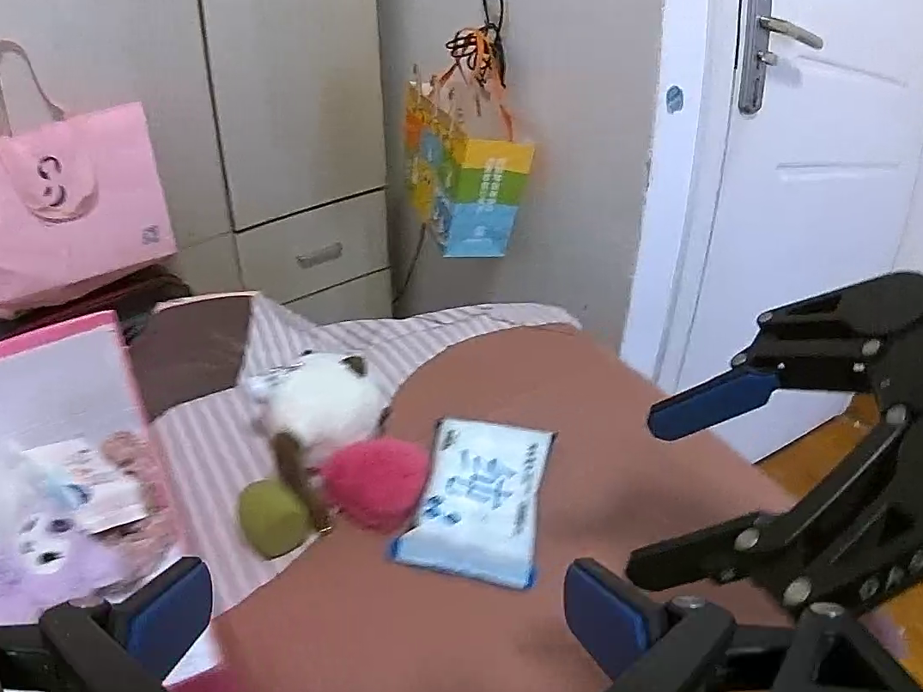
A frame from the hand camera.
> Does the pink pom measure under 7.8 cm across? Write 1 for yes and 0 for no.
1
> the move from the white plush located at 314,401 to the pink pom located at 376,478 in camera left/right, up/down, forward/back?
right 3.8 cm; down 4.6 cm; back 1.6 cm
